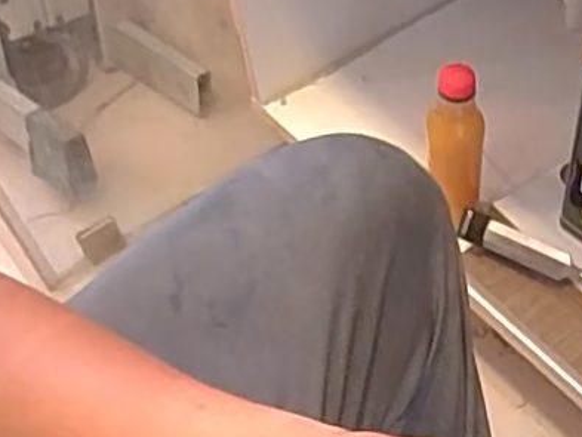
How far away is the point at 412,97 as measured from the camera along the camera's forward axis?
40.31 inches

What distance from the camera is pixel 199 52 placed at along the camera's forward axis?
138.6cm

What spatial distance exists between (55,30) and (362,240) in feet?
2.843

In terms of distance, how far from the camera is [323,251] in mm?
461

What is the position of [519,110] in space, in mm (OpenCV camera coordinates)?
(242, -115, 937)

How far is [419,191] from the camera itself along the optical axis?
50.6 cm

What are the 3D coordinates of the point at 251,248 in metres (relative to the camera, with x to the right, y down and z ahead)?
(-0.018, 0.016, 0.467)

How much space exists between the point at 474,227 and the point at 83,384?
51.5cm

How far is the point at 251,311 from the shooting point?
454 mm

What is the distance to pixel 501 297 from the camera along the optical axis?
0.778m

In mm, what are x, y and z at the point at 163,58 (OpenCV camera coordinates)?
(-160, -209, 1292)

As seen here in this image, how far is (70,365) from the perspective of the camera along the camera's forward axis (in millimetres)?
345

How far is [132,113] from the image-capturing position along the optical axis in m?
1.253

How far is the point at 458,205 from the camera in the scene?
31.41 inches

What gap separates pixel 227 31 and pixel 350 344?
96.8 cm
